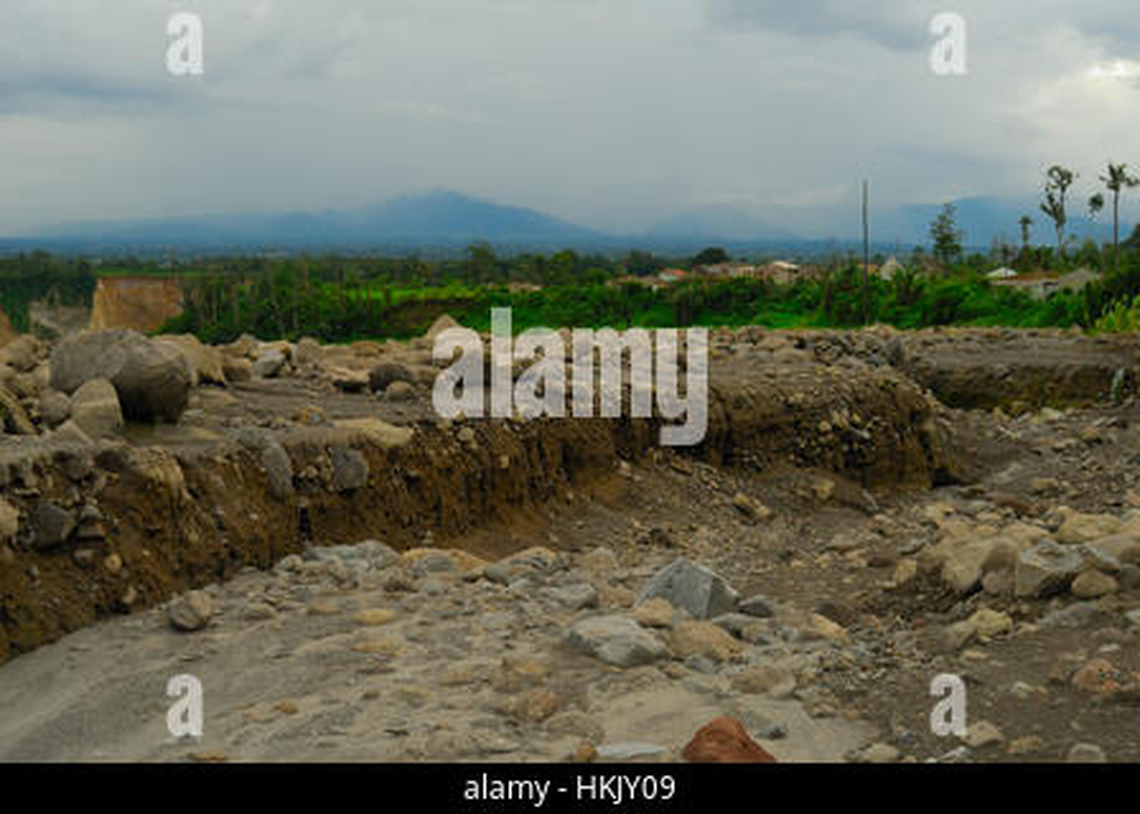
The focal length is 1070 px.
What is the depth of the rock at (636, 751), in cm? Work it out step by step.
Endpoints: (596, 752), (668, 750)
True size ≈ 19.1 cm
Size in pixels = √((668 - 596)² + (752 - 750)²) = 72 px
Distance from the camera = focal length · true size / size in pixels = 1070 · 19.1 / 72 = 283.8 cm
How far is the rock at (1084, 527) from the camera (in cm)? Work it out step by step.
Endpoints: (1058, 526), (1117, 529)
True size ≈ 25.4 cm
Size in pixels = √((1117 - 1058)² + (529 - 526)²) = 59 px
Distance from the camera = focal length · true size / size in pixels = 1070 · 25.4 / 59 = 460.6 cm
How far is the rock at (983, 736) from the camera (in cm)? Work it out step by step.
Endpoints: (963, 736), (1003, 736)
True size ≈ 10.9 cm
Size in pixels = 1003 - 963 = 40 px
Distance from the camera = focal length · true size / size in pixels = 1070 · 10.9 / 40 = 291.6 cm
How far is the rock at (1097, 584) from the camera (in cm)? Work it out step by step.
Endpoints: (1070, 585), (1118, 585)
True size ≈ 17.1 cm
Size in pixels = 1118 - 1070 = 48 px
Distance from the camera = focal length · true size / size in pixels = 1070 · 17.1 / 48 = 381.2 cm
